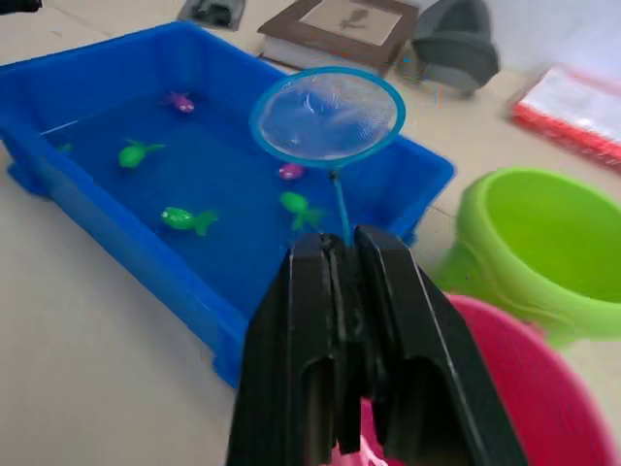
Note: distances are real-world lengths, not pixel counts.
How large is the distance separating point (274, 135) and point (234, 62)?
0.617ft

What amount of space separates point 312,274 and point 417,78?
518 mm

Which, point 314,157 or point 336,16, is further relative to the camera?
point 336,16

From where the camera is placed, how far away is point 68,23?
47.0 cm

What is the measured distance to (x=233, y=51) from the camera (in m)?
0.335

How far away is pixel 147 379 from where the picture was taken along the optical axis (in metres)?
0.216

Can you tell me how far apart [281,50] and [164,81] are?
6.86 inches

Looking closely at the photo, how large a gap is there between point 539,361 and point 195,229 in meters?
0.223

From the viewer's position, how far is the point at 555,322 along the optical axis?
196 millimetres

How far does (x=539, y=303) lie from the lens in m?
0.195

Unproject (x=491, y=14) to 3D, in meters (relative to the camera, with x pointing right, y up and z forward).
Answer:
(0.263, 0.315, 0.546)

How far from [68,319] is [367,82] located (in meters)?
0.226

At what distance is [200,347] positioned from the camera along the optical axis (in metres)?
0.233

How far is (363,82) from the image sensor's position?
202mm

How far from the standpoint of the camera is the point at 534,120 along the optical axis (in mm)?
470

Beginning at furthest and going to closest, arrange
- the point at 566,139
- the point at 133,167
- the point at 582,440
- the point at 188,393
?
the point at 566,139 → the point at 133,167 → the point at 188,393 → the point at 582,440

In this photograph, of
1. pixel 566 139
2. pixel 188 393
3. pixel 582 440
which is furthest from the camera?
pixel 566 139

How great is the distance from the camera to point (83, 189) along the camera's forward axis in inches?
8.71

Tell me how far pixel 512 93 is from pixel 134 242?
1.779ft

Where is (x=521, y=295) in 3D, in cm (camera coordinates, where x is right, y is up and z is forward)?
(11.2, -3.4, 19.9)

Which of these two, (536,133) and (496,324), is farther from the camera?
(536,133)

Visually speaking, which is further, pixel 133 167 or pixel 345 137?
pixel 133 167

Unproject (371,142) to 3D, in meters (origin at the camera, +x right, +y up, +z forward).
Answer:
(0.029, 0.042, 0.180)
